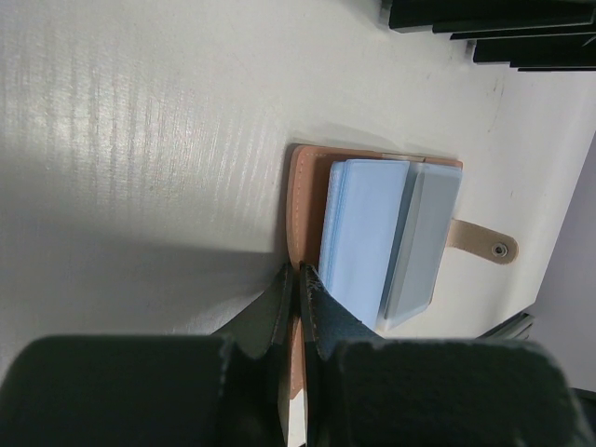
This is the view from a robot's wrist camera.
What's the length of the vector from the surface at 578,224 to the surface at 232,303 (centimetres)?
~72.4 centimetres
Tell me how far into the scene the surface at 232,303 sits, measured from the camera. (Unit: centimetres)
~13.6 centimetres
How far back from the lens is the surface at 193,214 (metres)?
~0.114 metres
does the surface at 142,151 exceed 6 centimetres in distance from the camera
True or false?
True
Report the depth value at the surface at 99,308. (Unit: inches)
~4.0 inches
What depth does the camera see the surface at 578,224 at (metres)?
~0.635 metres
